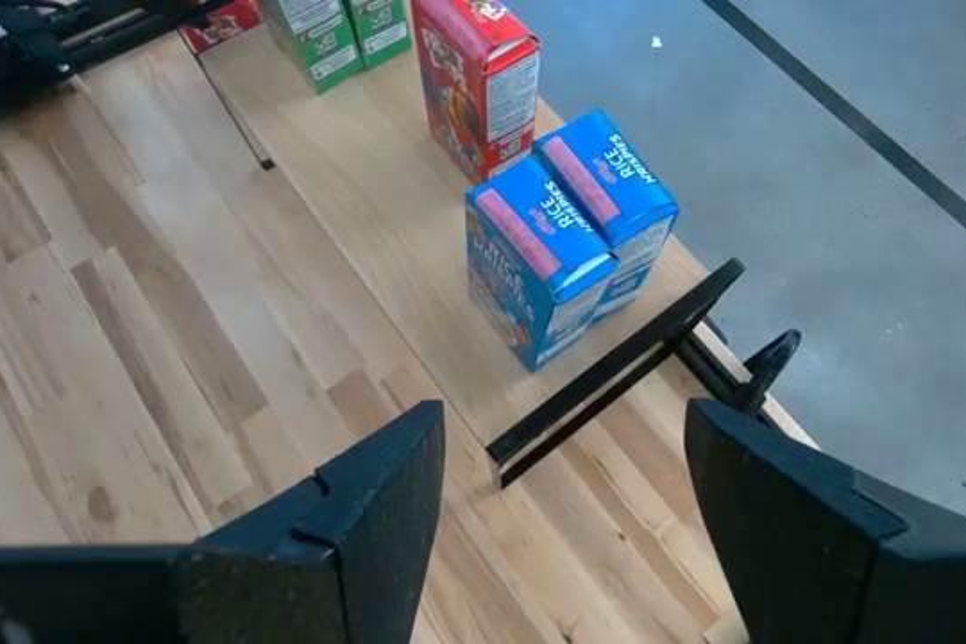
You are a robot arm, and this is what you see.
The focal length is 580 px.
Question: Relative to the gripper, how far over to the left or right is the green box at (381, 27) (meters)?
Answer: From here, 0.113 meters left.

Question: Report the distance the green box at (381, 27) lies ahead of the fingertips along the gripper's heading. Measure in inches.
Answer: About 15.2 inches, forward only.

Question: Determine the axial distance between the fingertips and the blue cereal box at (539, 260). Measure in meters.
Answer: 0.162 meters more.

